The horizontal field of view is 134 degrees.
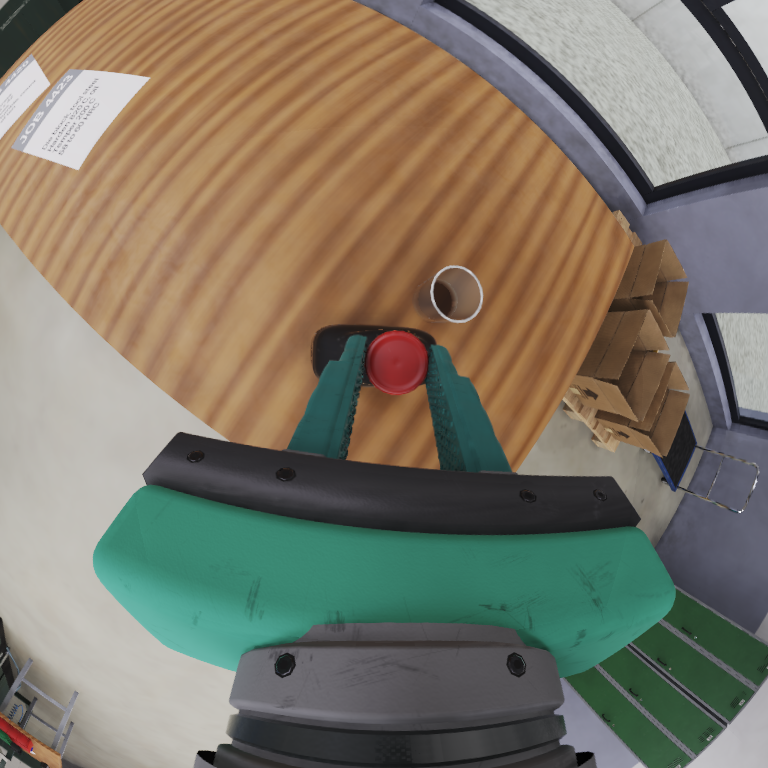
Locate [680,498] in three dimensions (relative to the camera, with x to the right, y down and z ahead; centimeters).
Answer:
(297.5, 114.9, 220.7)

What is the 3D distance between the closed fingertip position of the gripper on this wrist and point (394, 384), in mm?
21

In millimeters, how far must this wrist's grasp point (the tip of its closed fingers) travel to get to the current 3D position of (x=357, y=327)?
84

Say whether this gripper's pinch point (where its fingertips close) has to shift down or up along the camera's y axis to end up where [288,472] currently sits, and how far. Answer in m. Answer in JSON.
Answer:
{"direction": "down", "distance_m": 0.037}

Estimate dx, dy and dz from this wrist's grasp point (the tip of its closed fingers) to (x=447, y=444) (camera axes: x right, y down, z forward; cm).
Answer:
(1.7, 4.0, -8.3)

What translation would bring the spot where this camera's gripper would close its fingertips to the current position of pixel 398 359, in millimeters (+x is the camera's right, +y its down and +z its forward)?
(1, 2, -14)

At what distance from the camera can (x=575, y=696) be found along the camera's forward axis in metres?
1.72

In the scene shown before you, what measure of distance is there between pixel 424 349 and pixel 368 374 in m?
0.04

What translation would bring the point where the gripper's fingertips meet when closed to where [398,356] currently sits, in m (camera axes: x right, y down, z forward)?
(0.001, 0.000, -0.015)

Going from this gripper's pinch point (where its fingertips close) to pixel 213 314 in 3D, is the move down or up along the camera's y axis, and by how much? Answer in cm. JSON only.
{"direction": "up", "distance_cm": 7.6}

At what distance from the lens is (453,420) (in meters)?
0.12

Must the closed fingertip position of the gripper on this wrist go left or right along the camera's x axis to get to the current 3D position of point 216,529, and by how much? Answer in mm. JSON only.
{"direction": "left", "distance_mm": 40}

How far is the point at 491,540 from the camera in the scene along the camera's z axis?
0.06 meters

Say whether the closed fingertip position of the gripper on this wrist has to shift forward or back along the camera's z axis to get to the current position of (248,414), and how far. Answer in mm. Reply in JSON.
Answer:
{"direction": "forward", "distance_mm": 212}

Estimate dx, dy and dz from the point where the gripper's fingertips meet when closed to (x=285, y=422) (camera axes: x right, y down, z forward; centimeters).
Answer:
(-14.2, 6.9, 22.5)

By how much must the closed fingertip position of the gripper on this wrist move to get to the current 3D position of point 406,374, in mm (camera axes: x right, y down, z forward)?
(5, 11, -13)

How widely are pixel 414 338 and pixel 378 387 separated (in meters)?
0.04

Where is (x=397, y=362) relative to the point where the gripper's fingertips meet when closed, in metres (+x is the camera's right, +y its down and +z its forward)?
(0.000, 0.004, -0.014)

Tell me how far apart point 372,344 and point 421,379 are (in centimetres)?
3.6

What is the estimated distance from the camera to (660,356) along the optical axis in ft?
3.81
